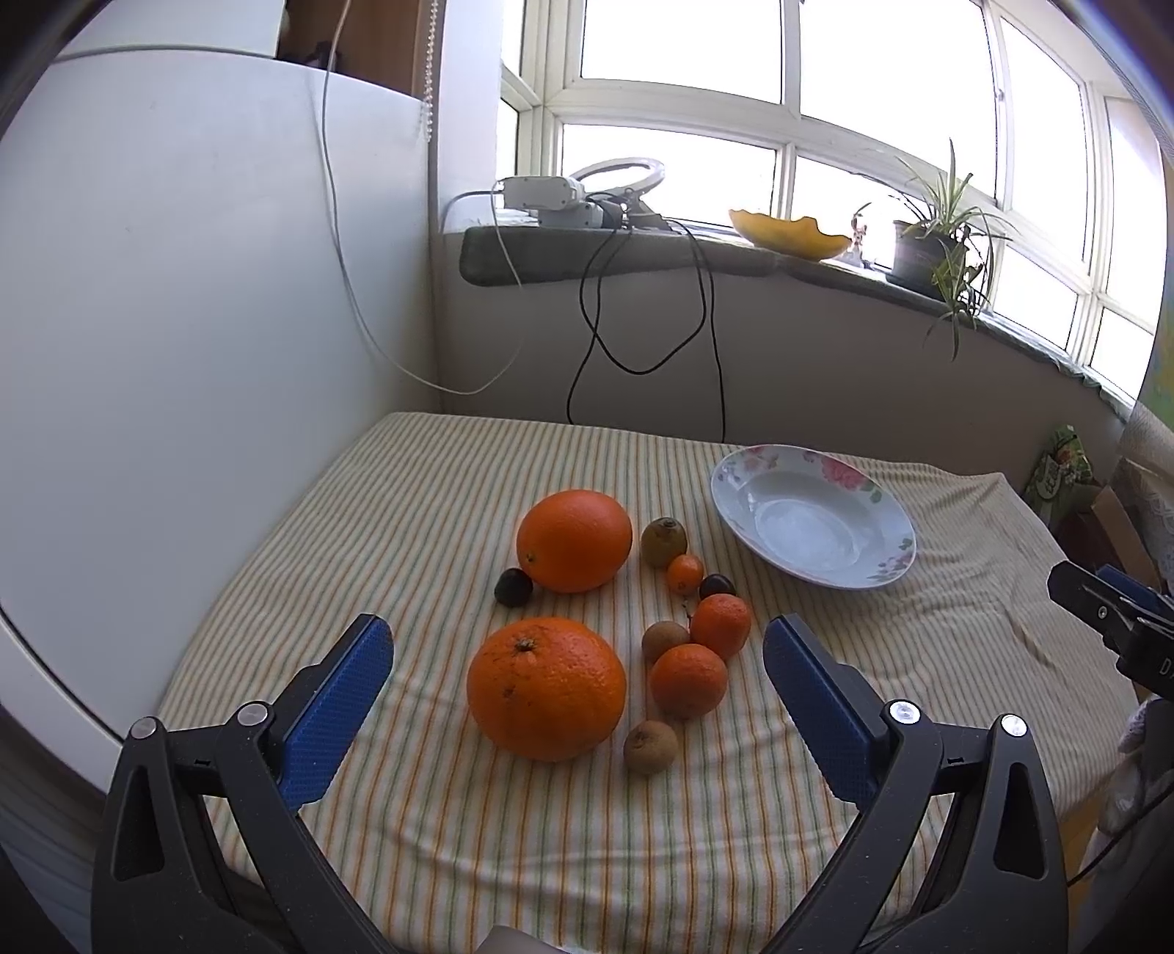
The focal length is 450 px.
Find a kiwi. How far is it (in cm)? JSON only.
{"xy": [662, 541], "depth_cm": 29.8}
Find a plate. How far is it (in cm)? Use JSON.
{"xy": [817, 518], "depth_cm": 34.7}
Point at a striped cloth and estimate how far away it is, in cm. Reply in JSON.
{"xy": [450, 836], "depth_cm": 15.3}
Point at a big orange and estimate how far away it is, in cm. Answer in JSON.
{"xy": [544, 687], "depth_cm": 17.4}
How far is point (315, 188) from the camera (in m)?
0.284
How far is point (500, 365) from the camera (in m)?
0.625
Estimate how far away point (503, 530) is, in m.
0.334
